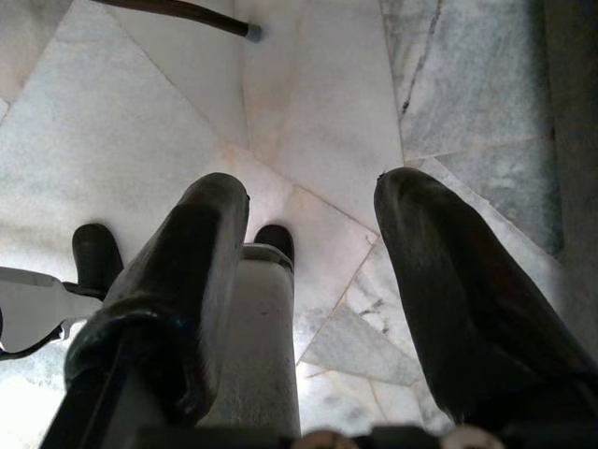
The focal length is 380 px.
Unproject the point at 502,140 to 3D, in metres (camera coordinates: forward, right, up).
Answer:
(0.637, 0.348, 0.134)

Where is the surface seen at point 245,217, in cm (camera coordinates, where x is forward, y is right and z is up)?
(10.2, -1.4, 0.0)

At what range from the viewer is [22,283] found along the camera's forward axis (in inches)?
15.97

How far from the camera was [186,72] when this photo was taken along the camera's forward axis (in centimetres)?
62.5

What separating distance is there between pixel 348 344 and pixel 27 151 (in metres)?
0.64

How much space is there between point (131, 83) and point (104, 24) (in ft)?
0.35

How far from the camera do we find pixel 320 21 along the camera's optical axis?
0.62m

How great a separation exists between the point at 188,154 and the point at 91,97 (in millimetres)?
190

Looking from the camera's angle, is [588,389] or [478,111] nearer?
[588,389]

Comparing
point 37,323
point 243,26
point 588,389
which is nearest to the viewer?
point 588,389

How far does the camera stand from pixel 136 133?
630 mm

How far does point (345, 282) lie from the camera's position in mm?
647

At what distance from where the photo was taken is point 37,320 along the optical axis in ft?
1.38

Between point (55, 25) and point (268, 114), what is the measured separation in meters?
0.39

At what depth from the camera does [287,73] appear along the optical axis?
2.053 ft

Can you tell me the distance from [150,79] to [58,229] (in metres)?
0.30

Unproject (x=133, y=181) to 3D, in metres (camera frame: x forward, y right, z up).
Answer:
(0.634, -0.280, 0.064)

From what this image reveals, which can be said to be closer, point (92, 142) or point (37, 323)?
point (37, 323)

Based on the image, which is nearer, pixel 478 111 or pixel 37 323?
pixel 37 323

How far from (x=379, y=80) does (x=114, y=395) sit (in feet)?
2.11

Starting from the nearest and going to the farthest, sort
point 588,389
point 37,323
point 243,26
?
1. point 588,389
2. point 37,323
3. point 243,26

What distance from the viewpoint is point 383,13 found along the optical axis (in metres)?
0.62

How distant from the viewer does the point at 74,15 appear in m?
0.62
